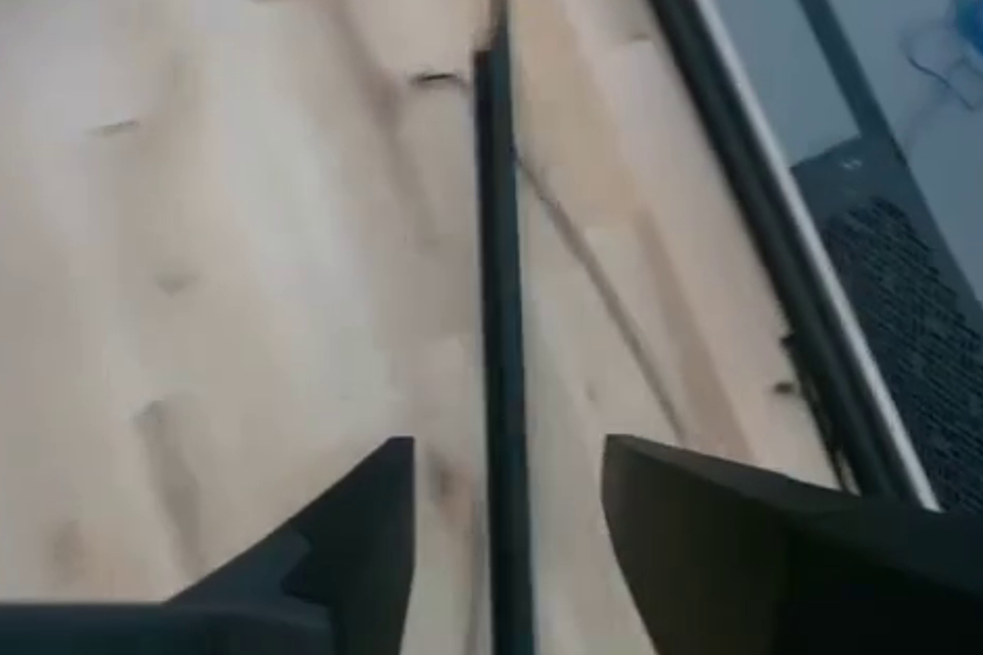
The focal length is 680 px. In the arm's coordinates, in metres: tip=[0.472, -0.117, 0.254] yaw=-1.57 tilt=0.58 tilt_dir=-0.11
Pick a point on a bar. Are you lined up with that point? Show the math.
Bar: pixel (497, 386)
Spot straight below the gripper: (427, 483)
Offset right in the picture ≈ 0.038 m
Offset up in the picture ≈ 0.053 m
Picture right, in the arm's axes = (cos(yaw), sin(yaw)) = (cos(-1.57), sin(-1.57)) = (0.001, -1.000)
Picture up, in the arm's axes = (-sin(yaw), cos(yaw)) = (1.000, 0.001)
Move = offset right * picture right + offset up * picture up = 0.038 * (0.001, -1.000) + 0.053 * (1.000, 0.001) = (0.053, -0.038) m
Target = tip + move = (0.472, -0.117) + (0.053, -0.038) = (0.525, -0.155) m
Distance to move = sqrt(0.053^2 + (-0.038)^2) = 0.065 m
Lined up (within 0.02 m)? 0.065 >= 0.02, so no
